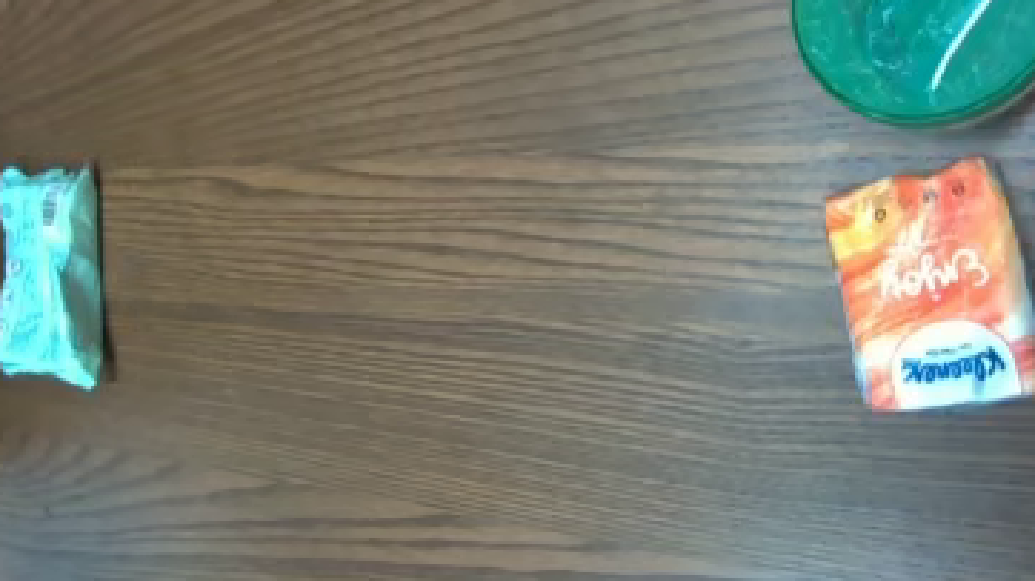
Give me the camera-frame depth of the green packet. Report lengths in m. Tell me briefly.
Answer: 0.530 m from the camera.
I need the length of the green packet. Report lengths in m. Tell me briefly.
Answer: 0.116 m or so.
